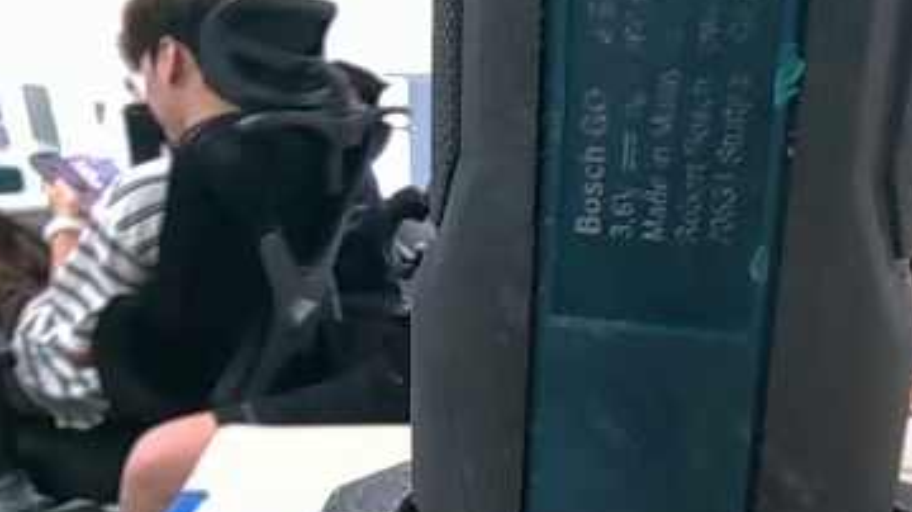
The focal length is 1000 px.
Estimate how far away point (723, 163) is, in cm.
6.0
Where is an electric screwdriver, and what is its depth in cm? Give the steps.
Location: (670, 318)
Edge pixels: (414, 346), (910, 369)
Span in the image = sqrt((910 - 414)^2 + (369 - 346)^2) = 497 px
True span: about 3.4 cm
Distance from the camera = focal length * true span / span in the image = 1000 * 3.4 / 497 = 6.8 cm
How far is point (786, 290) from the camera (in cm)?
6.2
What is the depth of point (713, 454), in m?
0.065
